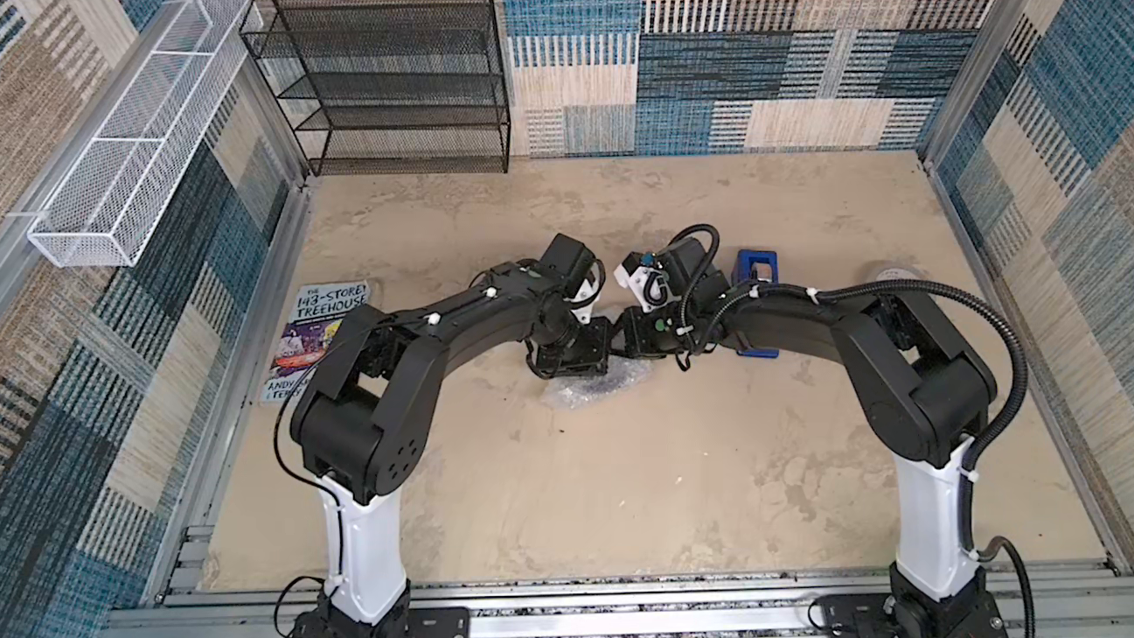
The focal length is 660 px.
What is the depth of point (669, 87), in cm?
115.8
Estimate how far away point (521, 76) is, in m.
1.134
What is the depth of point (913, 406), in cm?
53.0
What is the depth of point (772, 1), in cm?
103.0
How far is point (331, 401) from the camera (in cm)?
52.8
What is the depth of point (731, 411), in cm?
92.8
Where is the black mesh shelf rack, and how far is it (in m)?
(401, 73), 1.126 m
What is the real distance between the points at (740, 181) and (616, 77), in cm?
29.5
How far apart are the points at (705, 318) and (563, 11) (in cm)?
54.7
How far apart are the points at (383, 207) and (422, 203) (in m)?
0.072
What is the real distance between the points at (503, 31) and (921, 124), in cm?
78.1
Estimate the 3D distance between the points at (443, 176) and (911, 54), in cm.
83.7
